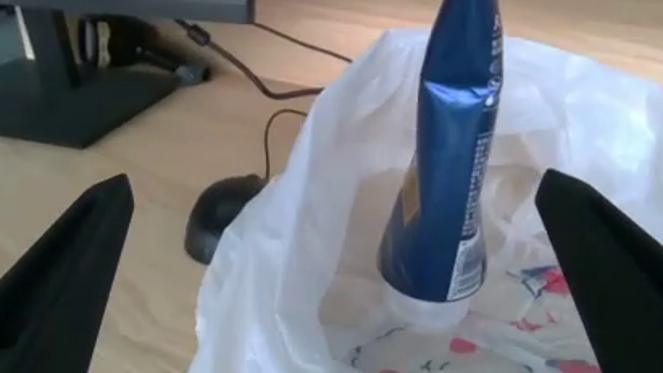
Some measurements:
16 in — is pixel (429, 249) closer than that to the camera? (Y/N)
Y.

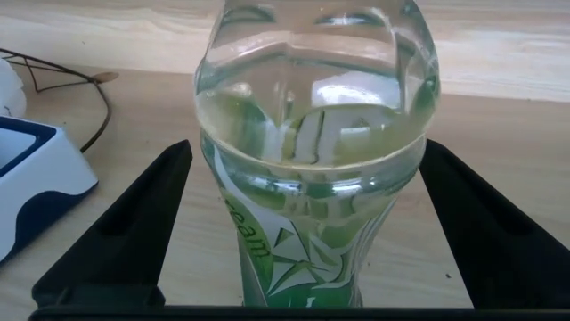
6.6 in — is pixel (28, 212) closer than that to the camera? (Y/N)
N.

